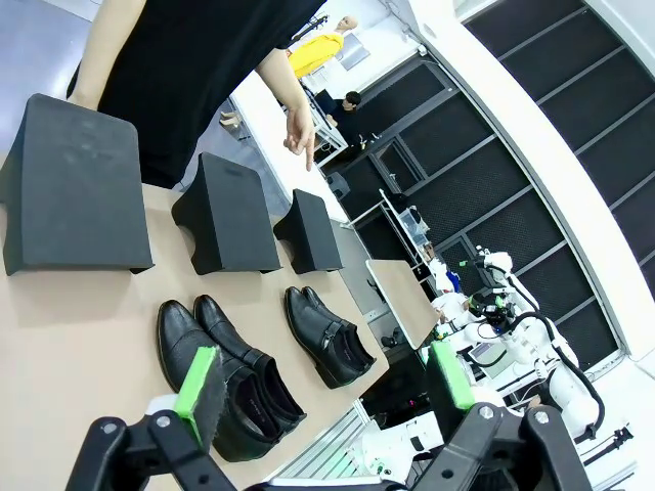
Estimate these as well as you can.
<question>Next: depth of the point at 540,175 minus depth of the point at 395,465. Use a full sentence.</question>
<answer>The depth of the point at 540,175 exceeds that of the point at 395,465 by 8.9 ft.</answer>
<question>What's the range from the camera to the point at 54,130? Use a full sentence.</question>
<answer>The range from the camera to the point at 54,130 is 1.3 ft.</answer>
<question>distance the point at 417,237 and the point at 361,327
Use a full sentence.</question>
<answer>The Euclidean distance from the point at 417,237 to the point at 361,327 measures 10.6 ft.</answer>
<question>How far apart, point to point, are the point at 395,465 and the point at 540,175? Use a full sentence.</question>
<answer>A straight line from the point at 395,465 to the point at 540,175 would be 12.5 ft long.</answer>
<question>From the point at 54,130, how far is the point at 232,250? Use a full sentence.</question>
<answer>The actual distance between the point at 54,130 and the point at 232,250 is close to 1.3 ft.</answer>
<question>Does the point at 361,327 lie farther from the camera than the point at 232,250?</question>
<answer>yes</answer>
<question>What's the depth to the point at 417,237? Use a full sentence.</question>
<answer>Looking through the camera, the point at 417,237 is about 14.0 ft away.</answer>
